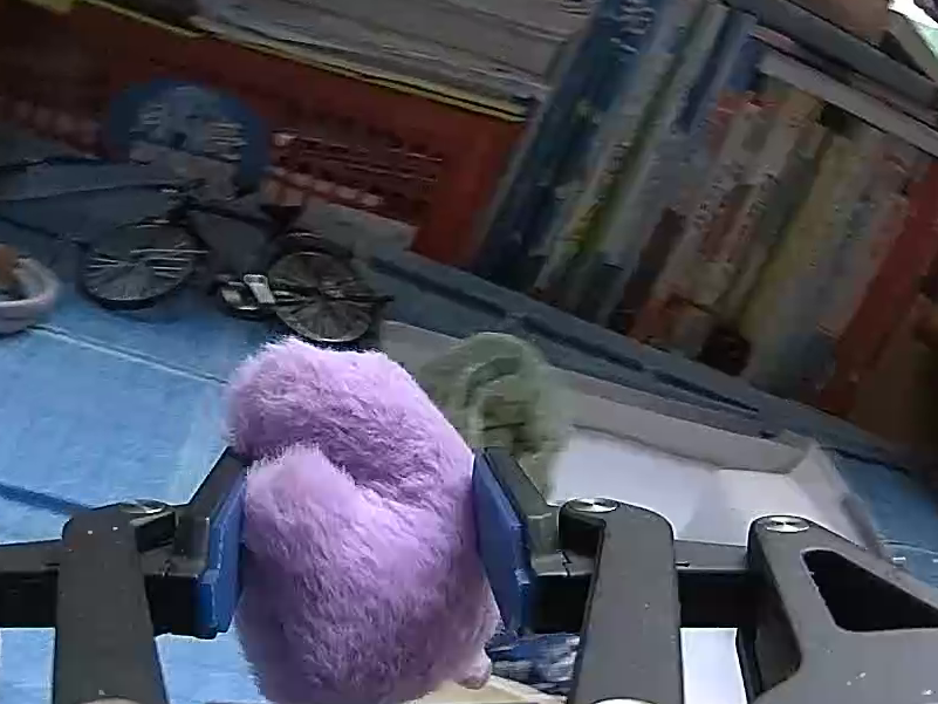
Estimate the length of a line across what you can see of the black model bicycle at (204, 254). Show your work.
Physical size ≈ 16.3 cm
Opposite edges: (100, 236), (366, 282)
Size in the image = √((366 − 100)² + (282 − 236)²) = 270 px
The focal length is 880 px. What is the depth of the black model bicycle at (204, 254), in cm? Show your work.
Depth = focal length × physical size / size in the image = 880 × 16.3 / 270 = 53.1 cm
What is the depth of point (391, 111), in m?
0.53
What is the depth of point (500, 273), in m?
0.60
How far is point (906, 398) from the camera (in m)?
0.63
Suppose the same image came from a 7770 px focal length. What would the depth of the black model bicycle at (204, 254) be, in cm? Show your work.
Depth = focal length × physical size / size in the image = 7770 × 16.3 / 270 = 469.1 cm
